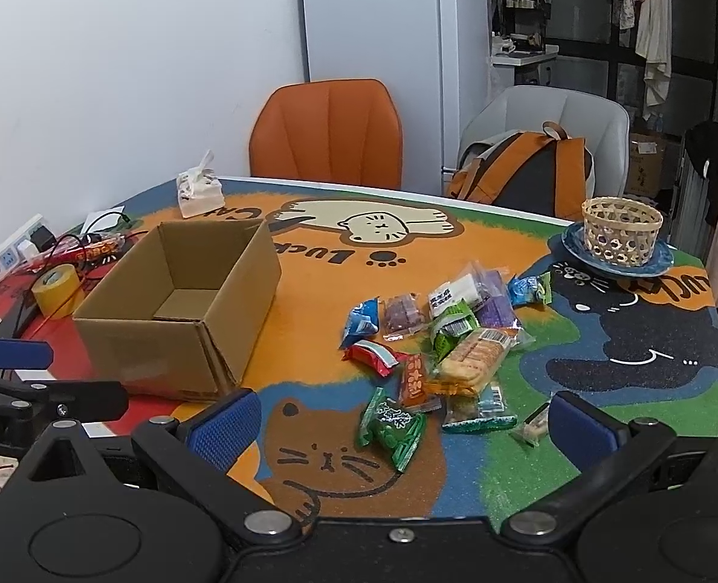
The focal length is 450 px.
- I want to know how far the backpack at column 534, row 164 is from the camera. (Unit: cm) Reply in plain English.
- Approximately 94.2cm.
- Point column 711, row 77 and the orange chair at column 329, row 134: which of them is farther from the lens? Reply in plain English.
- Point column 711, row 77, it's more distant.
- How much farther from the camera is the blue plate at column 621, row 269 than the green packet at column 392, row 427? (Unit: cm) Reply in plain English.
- Something like 15.2cm.
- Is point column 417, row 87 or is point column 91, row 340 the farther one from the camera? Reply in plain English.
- Point column 417, row 87, I'd say.
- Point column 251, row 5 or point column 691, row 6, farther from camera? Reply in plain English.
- That's point column 691, row 6.
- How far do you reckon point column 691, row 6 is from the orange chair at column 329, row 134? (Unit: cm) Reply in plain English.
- Straight line: 280.2cm.
